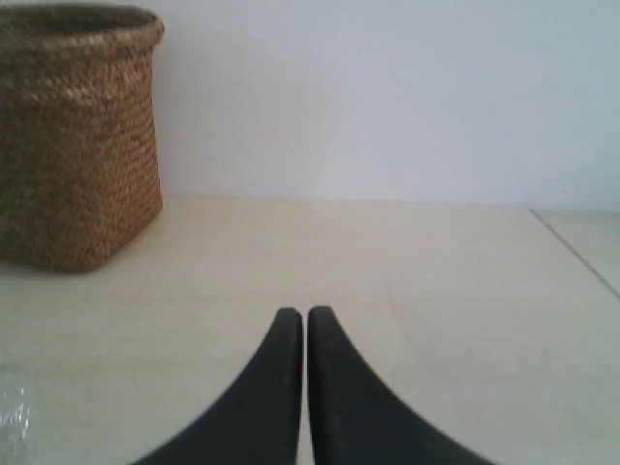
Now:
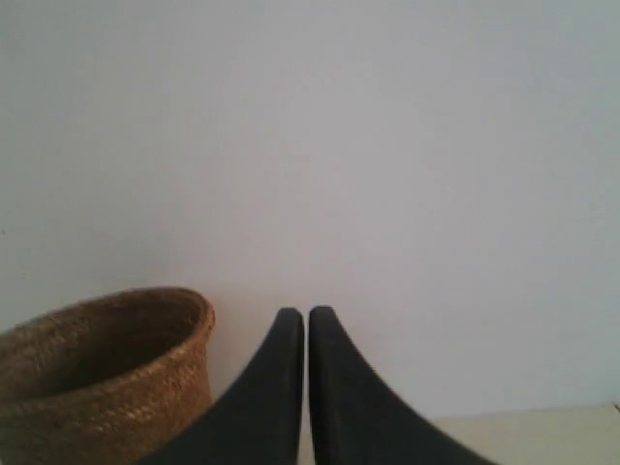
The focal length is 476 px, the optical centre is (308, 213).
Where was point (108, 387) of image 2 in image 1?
[43, 44]
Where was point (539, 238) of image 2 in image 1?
[511, 20]
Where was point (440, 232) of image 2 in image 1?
out of view
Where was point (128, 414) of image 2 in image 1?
[66, 89]
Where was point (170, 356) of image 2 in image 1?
[115, 33]
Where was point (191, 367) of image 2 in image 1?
[136, 70]
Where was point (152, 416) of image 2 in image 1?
[92, 102]
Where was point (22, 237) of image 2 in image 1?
out of view
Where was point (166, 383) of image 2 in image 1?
[108, 69]
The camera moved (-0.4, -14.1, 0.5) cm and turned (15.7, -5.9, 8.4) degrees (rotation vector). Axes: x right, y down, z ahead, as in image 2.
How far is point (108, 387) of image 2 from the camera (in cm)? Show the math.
Same point in image 1: (43, 44)
Lens distortion: small
With the camera's turn undone = (43, 44) rotated by (-15.7, 5.9, -8.4) degrees = (104, 218)
Parallax in y = 218 - 387 = -169 px
Pixels from centre = 218 - 213 = 5 px
Depth = (focal length × move down - pixels from centre × move ahead) / parallax = (476 × (-14.1) - 5 × 0.5) / (-169) = (-6711.6 - 2.5) / (-169) = -6714.1 / (-169) = 39.7 cm
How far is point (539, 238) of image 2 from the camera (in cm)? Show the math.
Same point in image 1: (511, 20)
Lens distortion: small
With the camera's turn undone = (511, 20) rotated by (-15.7, 5.9, -8.4) degrees = (532, 125)
Parallax in y = 125 - 238 = -113 px
Pixels from centre = 125 - 213 = -88 px
Depth = (focal length × move down - pixels from centre × move ahead) / parallax = (476 × (-14.1) - (-88) × 0.5) / (-113) = (-6711.6 - (-44)) / (-113) = -6667.6 / (-113) = 59.0 cm
